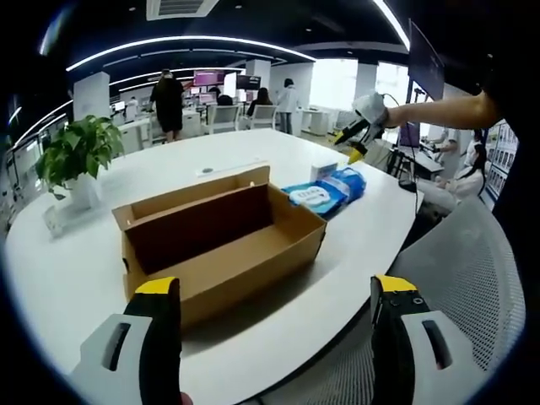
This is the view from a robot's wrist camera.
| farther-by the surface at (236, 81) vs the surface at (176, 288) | 3102 mm |
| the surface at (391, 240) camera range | 357 mm |
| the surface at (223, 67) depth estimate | 5233 mm |
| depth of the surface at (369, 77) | 3701 mm |
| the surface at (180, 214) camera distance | 259 mm |
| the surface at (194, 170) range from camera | 593 mm |
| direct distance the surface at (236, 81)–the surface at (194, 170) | 3648 mm |
